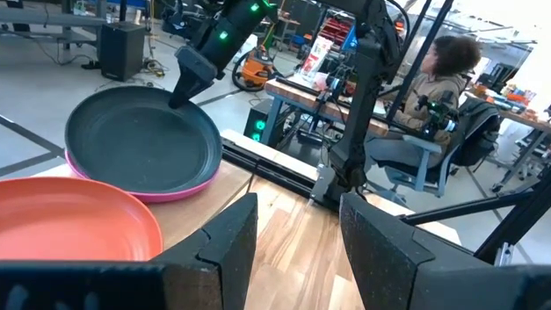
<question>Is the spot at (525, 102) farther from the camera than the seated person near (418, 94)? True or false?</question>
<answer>True.</answer>
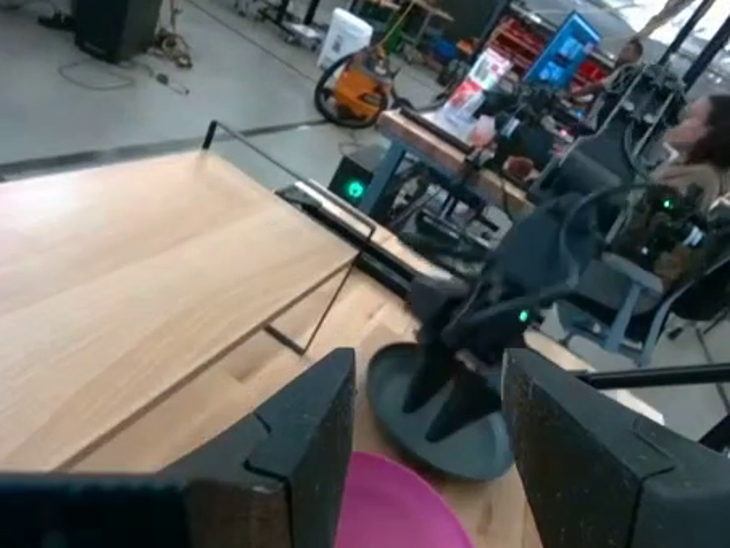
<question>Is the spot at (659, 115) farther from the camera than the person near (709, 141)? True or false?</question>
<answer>False.</answer>
